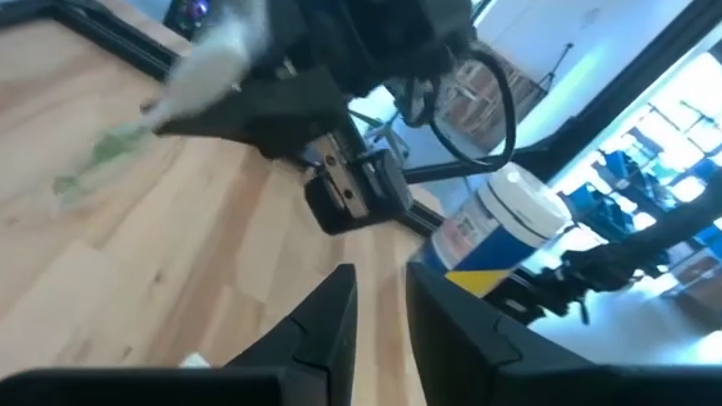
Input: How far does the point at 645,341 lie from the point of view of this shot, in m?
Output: 3.921 m
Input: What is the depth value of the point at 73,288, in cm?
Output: 30.9 cm
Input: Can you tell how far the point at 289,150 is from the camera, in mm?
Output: 213 mm
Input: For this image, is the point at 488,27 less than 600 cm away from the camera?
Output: yes
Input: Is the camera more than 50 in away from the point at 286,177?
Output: no
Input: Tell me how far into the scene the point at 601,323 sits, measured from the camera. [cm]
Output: 353.1 cm
